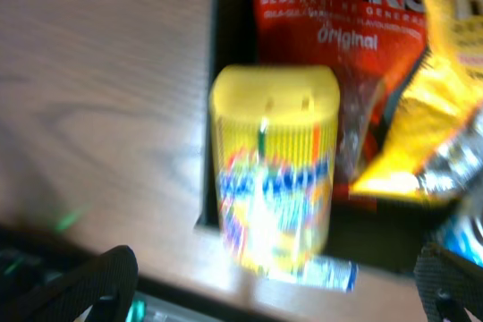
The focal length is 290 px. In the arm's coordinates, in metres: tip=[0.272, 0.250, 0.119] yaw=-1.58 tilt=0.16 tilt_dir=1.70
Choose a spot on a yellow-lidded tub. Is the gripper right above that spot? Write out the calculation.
Yellow-lidded tub: at (275, 103)
Going straight down, the gripper lands at: (286, 206)
Gap right in the picture ≈ -0.005 m
Gap up in the picture ≈ 0.045 m
Picture right, in the arm's axes = (cos(yaw), sin(yaw)) = (cos(-1.58), sin(-1.58)) = (-0.009, -1.000)
Picture up, in the arm's axes = (-sin(yaw), cos(yaw)) = (1.000, -0.009)
Move = gap right × picture right + gap up × picture up = -0.005 × (-0.009, -1.000) + 0.045 × (1.000, -0.009) = (0.045, 0.005) m
New position = tip + move = (0.272, 0.250) + (0.045, 0.005) = (0.317, 0.255) m
Length of the move = √(0.045² + 0.005²) = 0.045 m
Lined up (within 0.02 m)? 0.045 ≥ 0.02, so no
